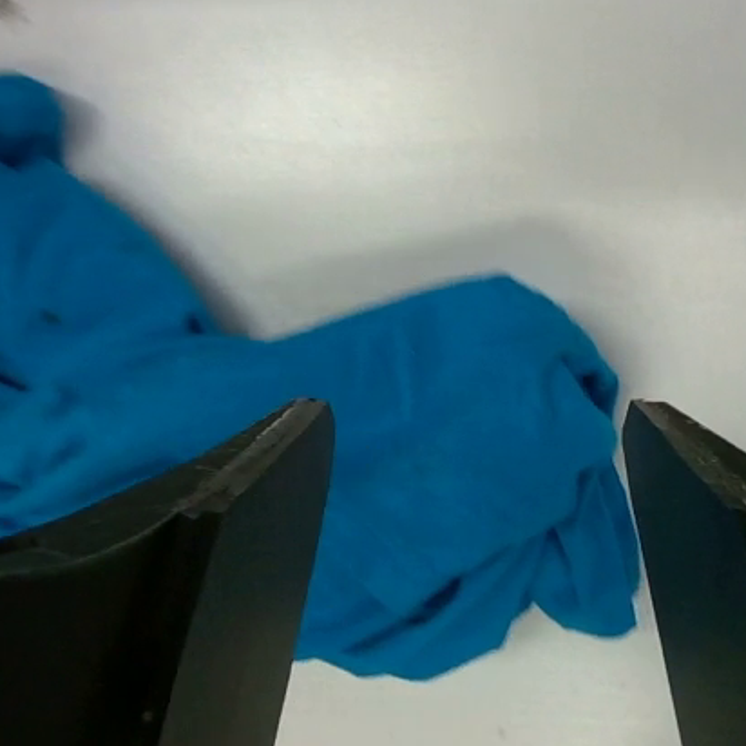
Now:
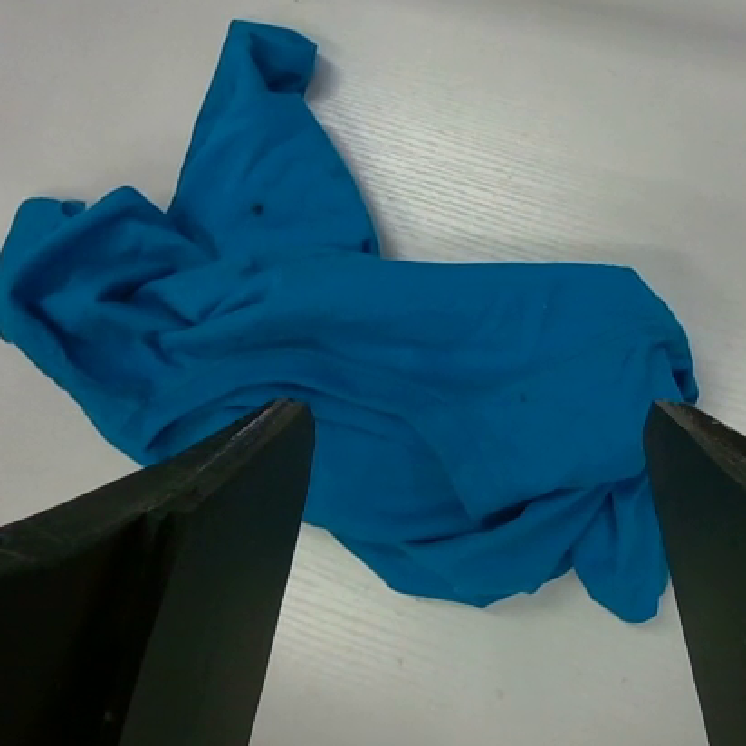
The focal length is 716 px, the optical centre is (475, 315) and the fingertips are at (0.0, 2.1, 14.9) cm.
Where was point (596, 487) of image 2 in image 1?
[531, 538]
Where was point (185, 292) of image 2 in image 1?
out of view
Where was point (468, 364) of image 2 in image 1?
[347, 445]
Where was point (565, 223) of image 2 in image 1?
[418, 217]
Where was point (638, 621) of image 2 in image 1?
[618, 633]
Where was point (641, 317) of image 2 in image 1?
[527, 334]
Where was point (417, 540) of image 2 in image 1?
[357, 646]
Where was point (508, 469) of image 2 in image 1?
[425, 558]
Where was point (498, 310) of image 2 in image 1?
[362, 371]
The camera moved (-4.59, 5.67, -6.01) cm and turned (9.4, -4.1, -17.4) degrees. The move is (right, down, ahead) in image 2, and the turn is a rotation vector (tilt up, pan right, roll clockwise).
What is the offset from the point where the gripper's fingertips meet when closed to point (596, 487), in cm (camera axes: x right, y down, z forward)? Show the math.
Same point in image 1: (531, 538)
Lens distortion: small
With the camera's turn undone = (531, 538) rotated by (-9.4, 4.1, 17.4) degrees = (495, 690)
Shift in y = 690 − 487 = 203 px
Pixels from centre = 690 − 315 = 375 px
Depth = (focal length × move down − pixels from centre × move ahead) ÷ shift = (716 × 5.67 − 375 × (-6.01)) ÷ 203 = (4059.72 − (-2253.75)) ÷ 203 = 6313.47 ÷ 203 = 31.1 cm
Right of the camera = (x − centre x) × depth ÷ focal length = (596 − 475) × 31.1 ÷ 716 = 5.3 cm
Down from the camera = (y − centre y) × depth ÷ focal length = (487 − 315) × 31.1 ÷ 716 = 7.5 cm
From the fingertips = (right, down, depth) − fingertips = (5.3, 7.5, 31.1) − (0.0, 2.1, 14.9) = (5.3, 5.4, 16.2) cm
Between the fingers? no
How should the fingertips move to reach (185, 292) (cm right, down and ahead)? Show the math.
Same point in image 1: out of view, so can't triangulate
Depth by eye ≈ 35.4 cm
Right of the camera = (x − centre x) × depth ÷ focal length = (185 − 475) × 35.4 ÷ 716 = -14.3 cm
Down from the camera = (y − centre y) × depth ÷ focal length = (292 − 315) × 35.4 ÷ 716 = -1.1 cm
From the fingertips = (right, down, depth) − fingertips = (-14.3, -1.1, 35.4) − (0.0, 2.1, 14.9) = (-14.3, -3.2, 20.5) cm
Between the fingers? no
